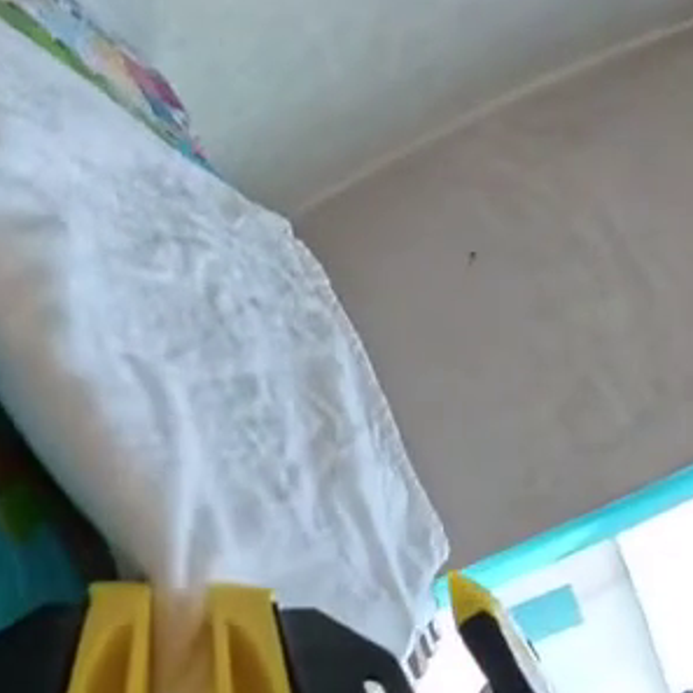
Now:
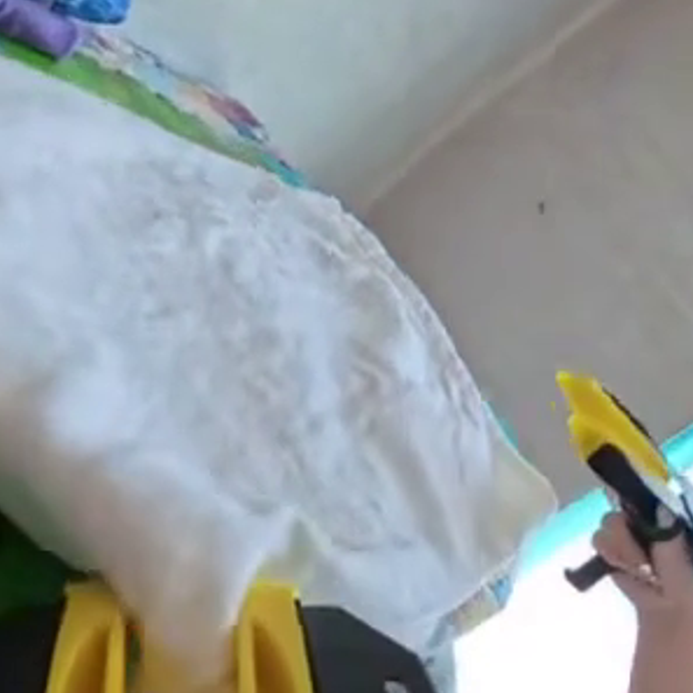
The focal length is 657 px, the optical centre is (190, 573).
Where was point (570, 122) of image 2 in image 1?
[520, 176]
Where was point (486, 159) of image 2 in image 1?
[425, 198]
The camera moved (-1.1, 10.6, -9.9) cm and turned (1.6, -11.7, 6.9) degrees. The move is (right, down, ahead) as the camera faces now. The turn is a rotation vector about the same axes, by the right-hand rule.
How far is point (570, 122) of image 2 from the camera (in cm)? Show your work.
In image 1: (520, 176)
Lens distortion: too large to triangulate
Depth by eye ≈ 157.6 cm
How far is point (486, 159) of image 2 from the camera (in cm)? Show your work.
In image 1: (425, 198)
Lens distortion: too large to triangulate
Depth by eye ≈ 176.7 cm
